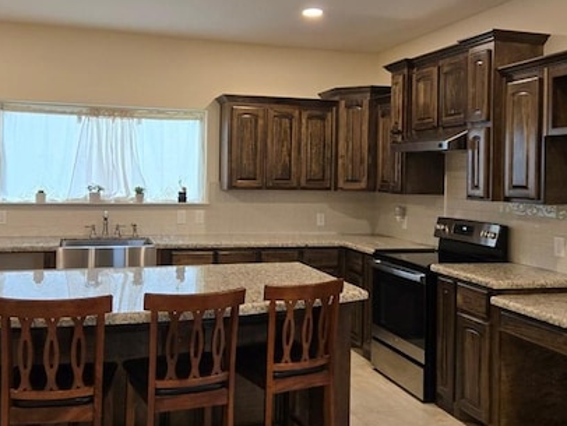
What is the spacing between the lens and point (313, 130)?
551 cm

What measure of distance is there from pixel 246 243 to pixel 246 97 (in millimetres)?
1371

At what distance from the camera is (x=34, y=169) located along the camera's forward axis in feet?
16.5

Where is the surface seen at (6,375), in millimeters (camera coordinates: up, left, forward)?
(-612, 1051, 2165)

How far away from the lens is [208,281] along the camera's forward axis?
9.96ft

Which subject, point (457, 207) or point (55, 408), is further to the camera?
point (457, 207)

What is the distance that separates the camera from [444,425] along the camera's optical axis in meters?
3.70

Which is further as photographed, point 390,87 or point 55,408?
point 390,87

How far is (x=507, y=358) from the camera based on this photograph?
11.2 feet

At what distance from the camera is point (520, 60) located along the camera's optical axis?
3.75 m

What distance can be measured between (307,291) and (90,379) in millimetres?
981

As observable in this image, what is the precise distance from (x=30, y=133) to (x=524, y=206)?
4.10 m

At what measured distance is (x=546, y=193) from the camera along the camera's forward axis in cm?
345

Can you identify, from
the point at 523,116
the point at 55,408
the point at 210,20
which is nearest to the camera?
the point at 55,408

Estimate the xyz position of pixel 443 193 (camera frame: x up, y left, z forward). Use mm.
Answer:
(172, -1350, 4924)

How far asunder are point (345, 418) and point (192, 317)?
1089 millimetres

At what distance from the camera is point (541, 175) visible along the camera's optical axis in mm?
3451

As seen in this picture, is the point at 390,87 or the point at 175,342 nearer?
the point at 175,342

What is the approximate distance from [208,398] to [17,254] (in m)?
2.75

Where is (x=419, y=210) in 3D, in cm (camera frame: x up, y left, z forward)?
(3, -123, 528)

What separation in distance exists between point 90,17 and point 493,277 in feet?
12.0

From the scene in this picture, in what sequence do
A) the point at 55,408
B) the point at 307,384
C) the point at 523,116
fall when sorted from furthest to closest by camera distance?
the point at 523,116 → the point at 307,384 → the point at 55,408

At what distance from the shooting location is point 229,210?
560cm
